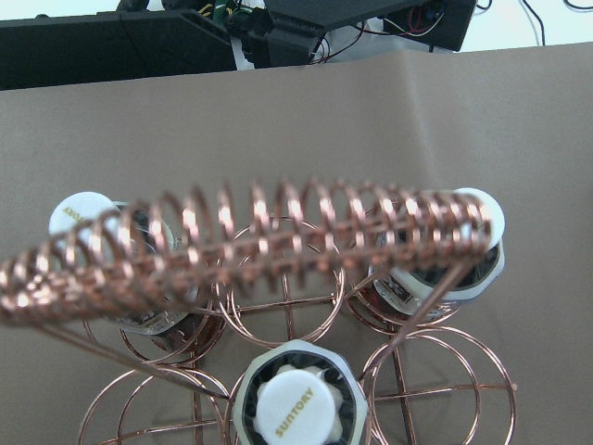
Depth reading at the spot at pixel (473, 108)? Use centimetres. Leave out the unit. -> 45.5
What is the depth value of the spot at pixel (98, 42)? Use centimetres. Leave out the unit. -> 47.2
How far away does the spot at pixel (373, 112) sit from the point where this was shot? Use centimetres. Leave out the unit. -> 45.6
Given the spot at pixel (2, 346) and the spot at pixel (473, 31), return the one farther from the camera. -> spot at pixel (473, 31)
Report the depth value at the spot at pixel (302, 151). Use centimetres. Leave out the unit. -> 44.3
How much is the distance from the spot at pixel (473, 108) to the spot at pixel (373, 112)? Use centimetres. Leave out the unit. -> 10.5
